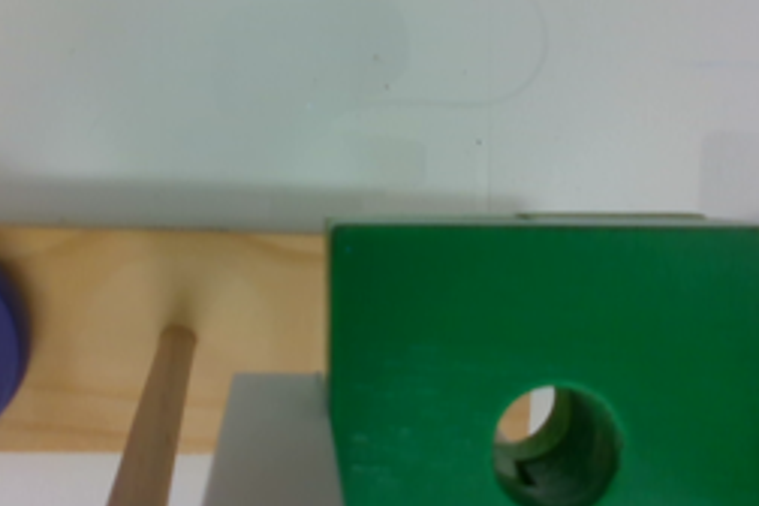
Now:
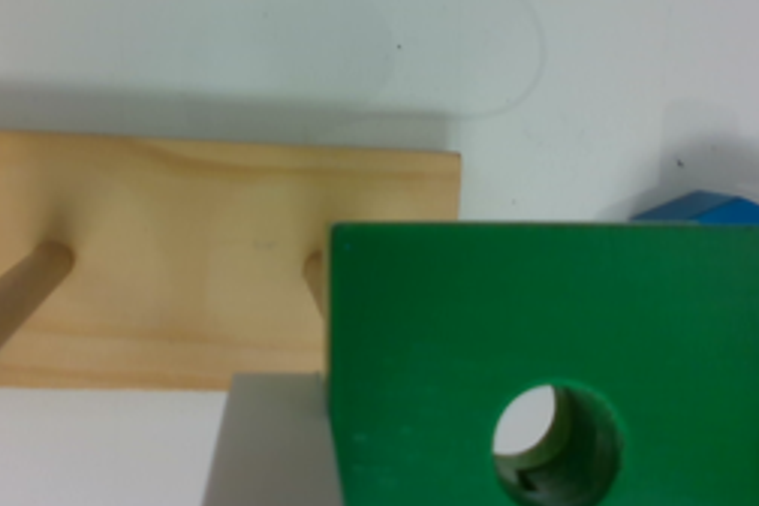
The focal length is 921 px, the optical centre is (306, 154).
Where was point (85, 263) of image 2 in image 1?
[206, 345]
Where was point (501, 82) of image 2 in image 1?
[571, 171]
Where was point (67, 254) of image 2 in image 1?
[190, 337]
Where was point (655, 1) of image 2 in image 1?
[710, 95]
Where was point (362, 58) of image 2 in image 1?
[445, 152]
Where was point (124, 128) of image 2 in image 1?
[234, 219]
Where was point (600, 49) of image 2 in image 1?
[661, 139]
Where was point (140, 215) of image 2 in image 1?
[253, 301]
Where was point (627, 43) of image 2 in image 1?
[686, 133]
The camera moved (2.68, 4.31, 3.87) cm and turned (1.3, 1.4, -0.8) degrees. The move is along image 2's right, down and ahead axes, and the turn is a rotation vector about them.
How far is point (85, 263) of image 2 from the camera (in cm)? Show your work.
Same point in image 1: (206, 345)
Lens distortion: small
With the camera's turn undone = (206, 345) rotated by (-1.3, -1.4, 0.8) degrees = (180, 366)
Disparity in y = 366 − 263 = 103 px
Pixels from centre = 366 − 154 = 212 px
Depth = (focal length × move down − pixels from centre × move ahead) ÷ disparity = (921 × 4.31 − 212 × 3.87) ÷ 103 = (3969.51 − 820.44) ÷ 103 = 3149.07 ÷ 103 = 30.6 cm
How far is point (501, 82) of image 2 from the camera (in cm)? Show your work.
Same point in image 1: (571, 171)
Lens distortion: small
With the camera's turn undone = (571, 171) rotated by (-1.3, -1.4, 0.8) degrees = (547, 195)
Disparity in y = 195 − 82 = 113 px
Pixels from centre = 195 − 154 = 41 px
Depth = (focal length × move down − pixels from centre × move ahead) ÷ disparity = (921 × 4.31 − 41 × 3.87) ÷ 113 = (3969.51 − 158.67) ÷ 113 = 3810.84 ÷ 113 = 33.7 cm
